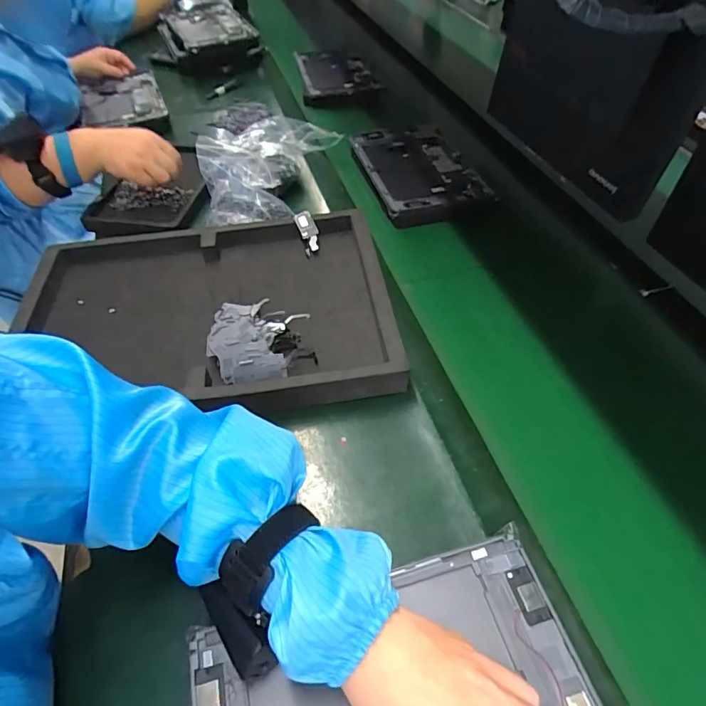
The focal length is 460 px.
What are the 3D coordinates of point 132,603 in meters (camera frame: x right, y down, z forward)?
(-0.176, 0.200, 0.366)

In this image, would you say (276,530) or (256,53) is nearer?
(276,530)

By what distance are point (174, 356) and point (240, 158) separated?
0.31 meters

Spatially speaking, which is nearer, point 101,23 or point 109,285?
point 109,285

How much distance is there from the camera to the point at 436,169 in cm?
78.8

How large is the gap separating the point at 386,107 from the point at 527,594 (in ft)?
3.24

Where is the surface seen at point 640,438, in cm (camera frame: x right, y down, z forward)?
(43.2, 12.9, 69.1)

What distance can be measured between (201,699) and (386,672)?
143 millimetres

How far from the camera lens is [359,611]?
253 millimetres

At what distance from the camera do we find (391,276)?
0.59 m

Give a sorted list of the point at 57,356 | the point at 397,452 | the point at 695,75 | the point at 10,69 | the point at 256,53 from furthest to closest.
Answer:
the point at 256,53
the point at 10,69
the point at 695,75
the point at 397,452
the point at 57,356

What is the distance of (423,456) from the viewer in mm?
440

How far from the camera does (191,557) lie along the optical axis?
0.27m

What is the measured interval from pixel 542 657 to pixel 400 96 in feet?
3.37

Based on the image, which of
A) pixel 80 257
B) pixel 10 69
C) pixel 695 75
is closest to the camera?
pixel 695 75

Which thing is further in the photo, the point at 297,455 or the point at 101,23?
the point at 101,23

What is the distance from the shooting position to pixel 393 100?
1006 mm

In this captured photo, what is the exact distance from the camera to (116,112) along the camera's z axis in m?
0.88

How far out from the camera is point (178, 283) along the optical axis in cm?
58.0

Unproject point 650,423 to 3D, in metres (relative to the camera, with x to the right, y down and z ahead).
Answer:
(0.441, 0.104, 0.681)

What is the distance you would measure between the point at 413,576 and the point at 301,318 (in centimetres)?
30.6

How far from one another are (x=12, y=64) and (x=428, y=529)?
34.20 inches

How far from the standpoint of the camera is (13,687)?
0.906 feet
